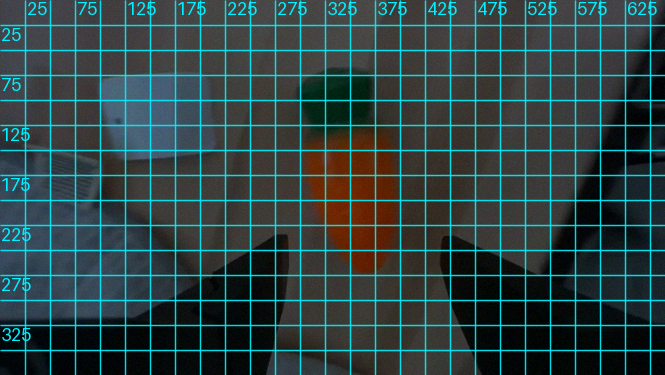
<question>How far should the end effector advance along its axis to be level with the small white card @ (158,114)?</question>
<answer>2.1in.</answer>
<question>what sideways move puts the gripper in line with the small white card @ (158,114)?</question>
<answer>3.5in to the left.</answer>
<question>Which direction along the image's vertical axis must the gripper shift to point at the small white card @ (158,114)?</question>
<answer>Up.</answer>
